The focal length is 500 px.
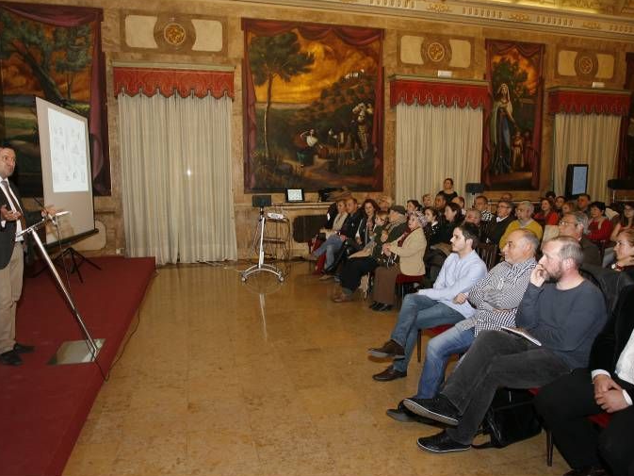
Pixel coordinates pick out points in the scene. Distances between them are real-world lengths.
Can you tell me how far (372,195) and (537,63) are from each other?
5.14 meters

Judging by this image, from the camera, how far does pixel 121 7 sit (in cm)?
927

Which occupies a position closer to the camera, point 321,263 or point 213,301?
point 213,301

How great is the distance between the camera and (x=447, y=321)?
4.02 meters

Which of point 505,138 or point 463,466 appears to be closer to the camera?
point 463,466

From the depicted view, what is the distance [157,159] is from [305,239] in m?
3.26

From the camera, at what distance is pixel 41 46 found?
8966 mm

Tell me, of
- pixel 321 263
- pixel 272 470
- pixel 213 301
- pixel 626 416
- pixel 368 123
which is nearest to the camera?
pixel 626 416

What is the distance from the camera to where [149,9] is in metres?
9.37

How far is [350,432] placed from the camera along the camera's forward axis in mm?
3351

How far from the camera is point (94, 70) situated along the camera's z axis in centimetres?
924

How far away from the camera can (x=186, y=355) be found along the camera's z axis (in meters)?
4.80

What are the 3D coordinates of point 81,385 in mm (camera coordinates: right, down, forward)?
(-1668, 1049, 3577)

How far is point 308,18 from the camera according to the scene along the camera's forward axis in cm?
1013

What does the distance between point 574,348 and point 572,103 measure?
418 inches

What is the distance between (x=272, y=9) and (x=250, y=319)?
673cm

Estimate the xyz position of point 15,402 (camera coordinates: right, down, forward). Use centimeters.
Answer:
(-196, 107, 330)

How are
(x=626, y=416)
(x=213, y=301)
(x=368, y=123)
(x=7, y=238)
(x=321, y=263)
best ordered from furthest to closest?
(x=368, y=123), (x=321, y=263), (x=213, y=301), (x=7, y=238), (x=626, y=416)

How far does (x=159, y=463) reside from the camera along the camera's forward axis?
299 cm

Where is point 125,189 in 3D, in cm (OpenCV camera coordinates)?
(-361, -91, 957)

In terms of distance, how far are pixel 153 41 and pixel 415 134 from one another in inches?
221

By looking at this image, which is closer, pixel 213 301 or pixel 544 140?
pixel 213 301

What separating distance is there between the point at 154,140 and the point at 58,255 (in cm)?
273
